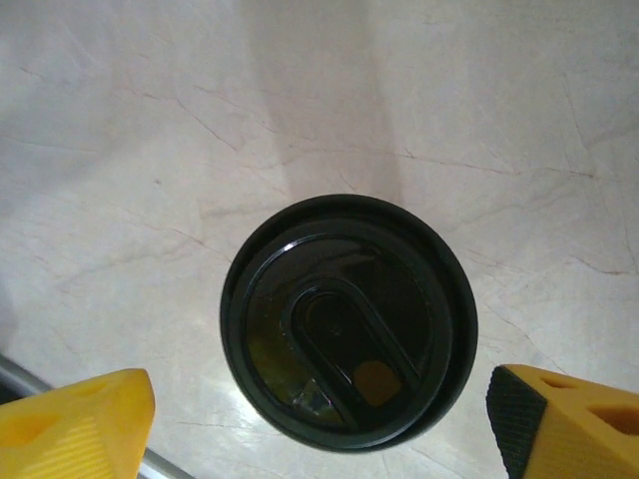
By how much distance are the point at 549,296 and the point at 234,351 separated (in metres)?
0.183

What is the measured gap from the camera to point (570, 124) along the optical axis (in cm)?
21.5

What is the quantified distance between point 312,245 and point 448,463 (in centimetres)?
19.0

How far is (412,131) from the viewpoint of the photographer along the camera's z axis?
0.234 meters

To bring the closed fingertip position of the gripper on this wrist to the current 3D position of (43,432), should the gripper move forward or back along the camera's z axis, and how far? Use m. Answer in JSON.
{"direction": "back", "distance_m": 0.028}

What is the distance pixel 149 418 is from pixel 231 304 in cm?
3.9

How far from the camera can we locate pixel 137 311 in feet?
0.911

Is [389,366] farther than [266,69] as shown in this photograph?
No

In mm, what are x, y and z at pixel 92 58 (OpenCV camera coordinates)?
(-164, -135, 286)

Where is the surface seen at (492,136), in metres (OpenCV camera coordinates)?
(0.102, -0.060, 0.224)

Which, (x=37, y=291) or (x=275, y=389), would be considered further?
(x=37, y=291)

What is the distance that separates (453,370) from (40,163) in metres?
0.324

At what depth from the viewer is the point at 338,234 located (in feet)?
0.379

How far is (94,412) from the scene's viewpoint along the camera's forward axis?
0.233 ft

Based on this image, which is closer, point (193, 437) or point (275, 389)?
point (275, 389)

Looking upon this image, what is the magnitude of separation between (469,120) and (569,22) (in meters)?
0.073

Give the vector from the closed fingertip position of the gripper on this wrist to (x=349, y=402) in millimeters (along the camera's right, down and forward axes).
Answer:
(9, 12, 21)

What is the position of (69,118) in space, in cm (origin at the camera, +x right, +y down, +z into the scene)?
(-18.4, -9.2, 29.1)

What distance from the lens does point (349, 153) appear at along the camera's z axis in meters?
0.243

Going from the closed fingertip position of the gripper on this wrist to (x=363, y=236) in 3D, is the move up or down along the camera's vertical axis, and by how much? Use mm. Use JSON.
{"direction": "up", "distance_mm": 36}

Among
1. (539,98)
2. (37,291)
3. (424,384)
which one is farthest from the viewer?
(37,291)

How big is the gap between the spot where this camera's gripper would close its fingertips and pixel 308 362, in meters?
0.025

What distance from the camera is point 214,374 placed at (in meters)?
0.264

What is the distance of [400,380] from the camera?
0.112 meters

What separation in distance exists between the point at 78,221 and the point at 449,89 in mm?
272

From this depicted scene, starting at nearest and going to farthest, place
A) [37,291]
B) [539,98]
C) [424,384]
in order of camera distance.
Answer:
[424,384]
[539,98]
[37,291]

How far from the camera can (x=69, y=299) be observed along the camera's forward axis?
0.291m
